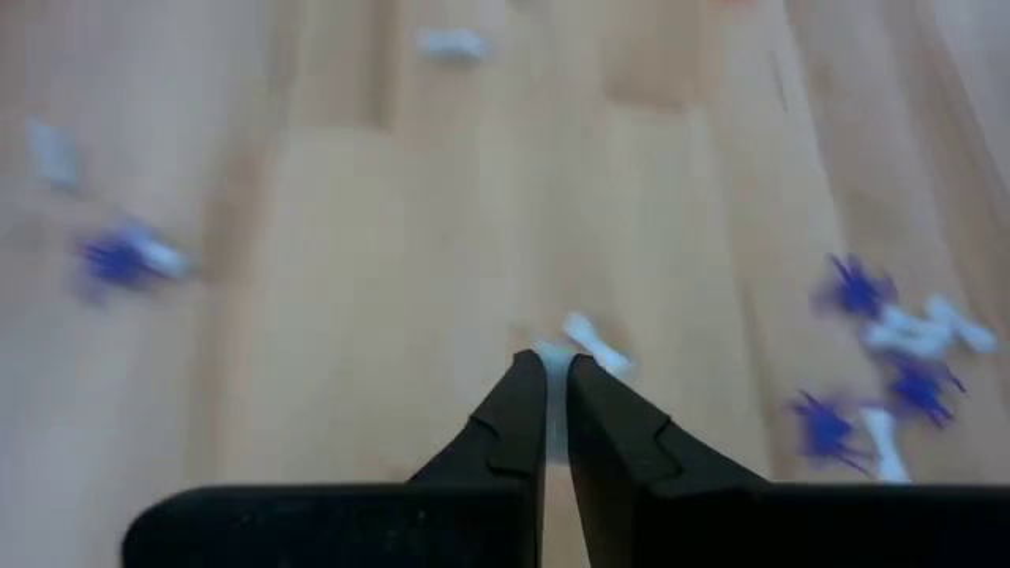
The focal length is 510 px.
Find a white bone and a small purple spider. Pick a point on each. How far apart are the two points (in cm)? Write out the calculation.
White bone: pixel (579, 330), depth ≈ 18.1 cm
Small purple spider: pixel (857, 292), depth ≈ 19.1 cm
Difference across the image ≈ 10.7 cm
Depth difference = 19.1 - 18.1 = 1.0 cm
Straight-line distance = sqrt(difference across the image^2 + depth difference^2) = sqrt(10.7^2 + 1.0^2) = 10.7 cm
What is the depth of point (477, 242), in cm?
18.9
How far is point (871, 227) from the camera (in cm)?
20.1
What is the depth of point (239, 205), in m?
0.19
